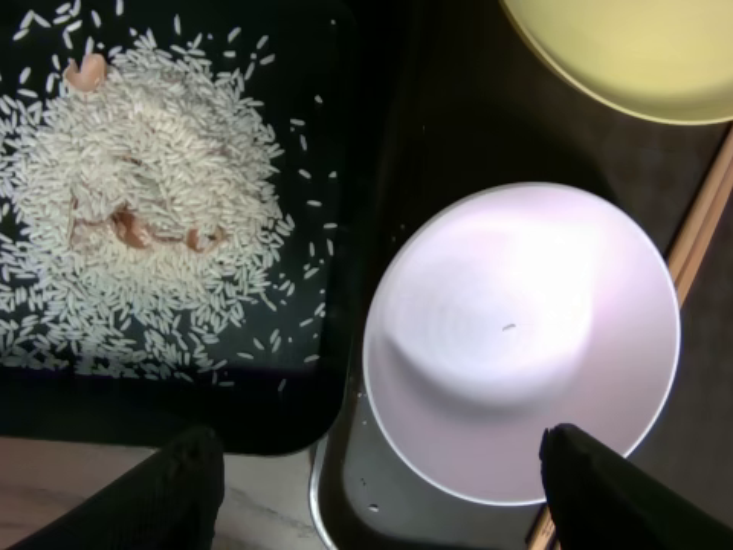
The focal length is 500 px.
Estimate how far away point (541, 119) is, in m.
0.215
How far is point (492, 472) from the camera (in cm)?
20.2
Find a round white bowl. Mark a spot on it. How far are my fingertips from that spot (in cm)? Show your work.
Where the fingertips would meet: pixel (374, 451), depth ≈ 9.5 cm
Round white bowl: pixel (523, 326), depth ≈ 22.4 cm
Ahead = object depth − fingertip depth = 22.4 − 9.5 = 12.9 cm
Right of the fingertips ≈ 6.6 cm
Down from the fingertips ≈ -1.1 cm
Distance = √(ahead² + right² + down²) = √(12.9² + 6.6² + (-1.1)²) = 14.5 cm
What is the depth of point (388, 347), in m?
0.214
